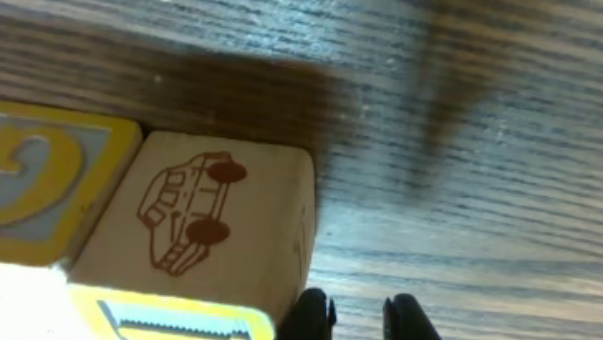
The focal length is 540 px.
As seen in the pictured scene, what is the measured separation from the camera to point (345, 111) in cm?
8.7

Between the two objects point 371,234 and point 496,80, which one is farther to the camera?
point 371,234

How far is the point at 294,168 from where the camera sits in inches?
3.63

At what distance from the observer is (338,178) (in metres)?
0.099

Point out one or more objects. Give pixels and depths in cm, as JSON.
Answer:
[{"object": "car drawing", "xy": [204, 216], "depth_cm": 8.7}]

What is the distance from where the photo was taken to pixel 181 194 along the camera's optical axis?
9.0cm

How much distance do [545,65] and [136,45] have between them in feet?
0.201

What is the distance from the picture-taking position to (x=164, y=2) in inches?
3.04

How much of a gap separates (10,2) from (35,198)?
2.9 centimetres

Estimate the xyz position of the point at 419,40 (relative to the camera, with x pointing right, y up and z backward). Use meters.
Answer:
(0.017, 0.018, -0.073)

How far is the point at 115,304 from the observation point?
85 millimetres

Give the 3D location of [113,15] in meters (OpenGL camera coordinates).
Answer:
(-0.027, 0.023, -0.081)

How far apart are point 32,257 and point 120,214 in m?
0.013

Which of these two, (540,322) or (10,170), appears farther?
(540,322)

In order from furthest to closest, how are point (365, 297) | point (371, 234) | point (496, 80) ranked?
point (365, 297) → point (371, 234) → point (496, 80)

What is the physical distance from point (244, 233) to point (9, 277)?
1.34 inches

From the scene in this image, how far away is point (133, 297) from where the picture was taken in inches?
3.24

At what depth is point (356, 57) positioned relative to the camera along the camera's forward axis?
7.8 centimetres
